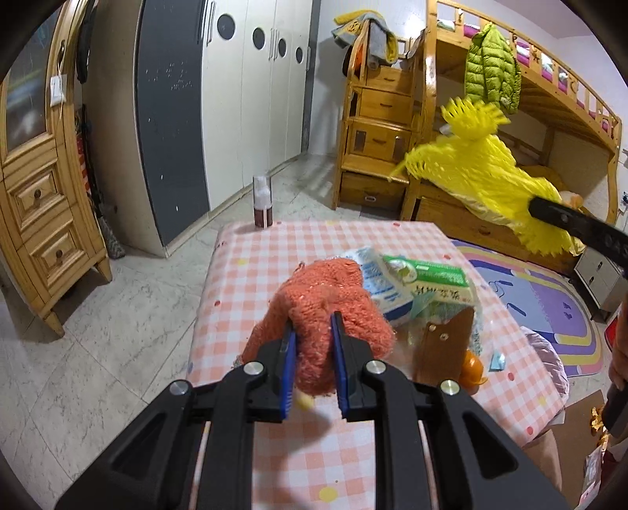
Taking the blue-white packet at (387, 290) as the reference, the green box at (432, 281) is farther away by 5 cm.
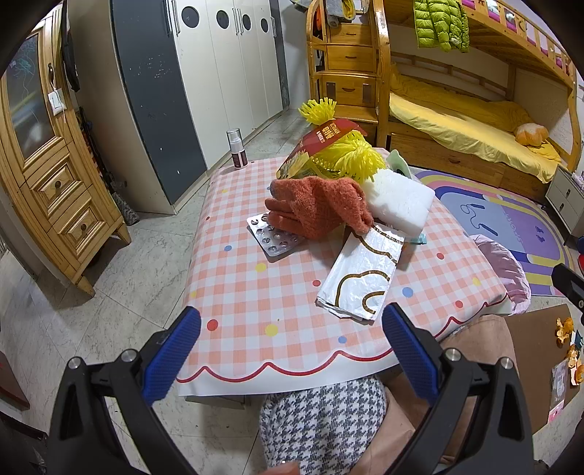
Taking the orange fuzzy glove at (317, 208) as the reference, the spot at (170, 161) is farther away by 72 cm.
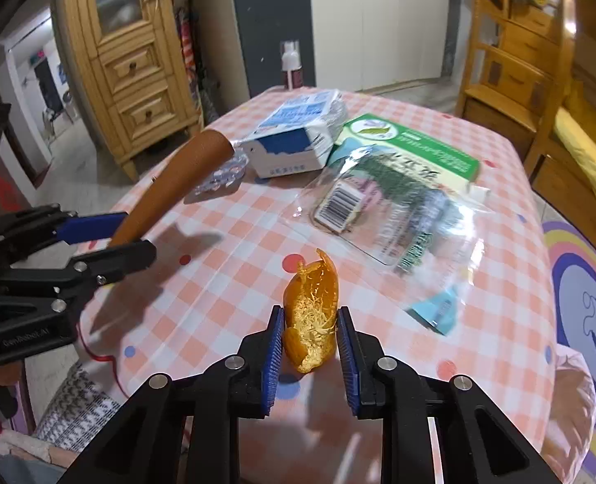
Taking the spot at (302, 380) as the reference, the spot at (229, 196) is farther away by 10 cm.
